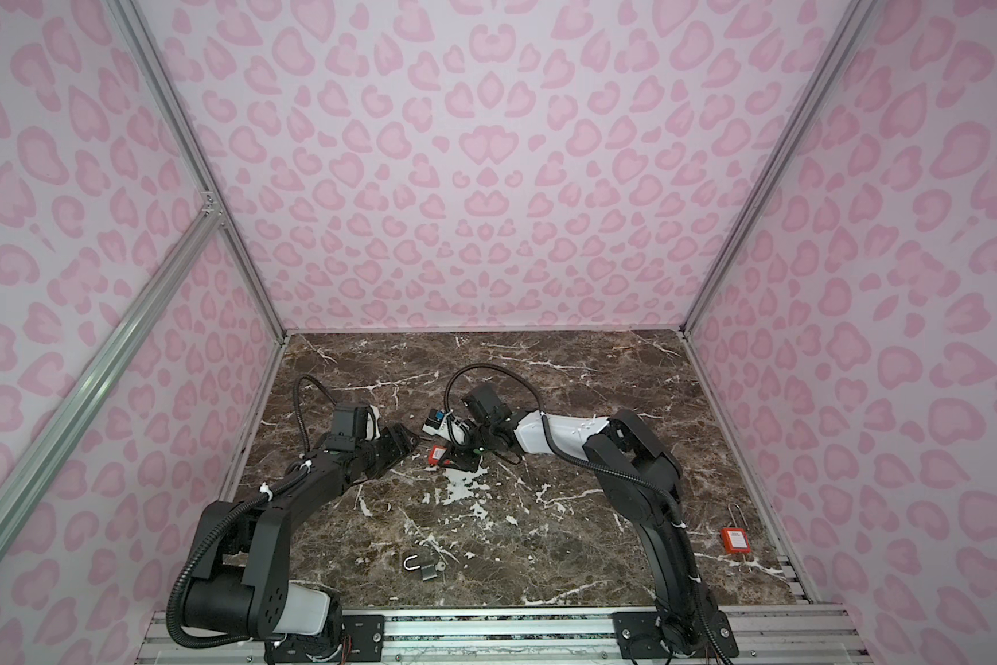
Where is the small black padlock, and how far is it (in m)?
(428, 572), 0.811 m
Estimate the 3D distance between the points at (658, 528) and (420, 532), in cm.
47.2
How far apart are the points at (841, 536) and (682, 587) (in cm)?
41.0
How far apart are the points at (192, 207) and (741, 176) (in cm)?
117.1
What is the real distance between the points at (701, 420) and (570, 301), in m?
0.447
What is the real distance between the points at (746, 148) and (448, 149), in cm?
61.5
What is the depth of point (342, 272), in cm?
111.6
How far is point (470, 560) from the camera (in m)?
0.835
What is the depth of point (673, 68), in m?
0.789
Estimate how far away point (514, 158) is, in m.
0.909
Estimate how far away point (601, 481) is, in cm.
58.5
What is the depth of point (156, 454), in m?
0.792
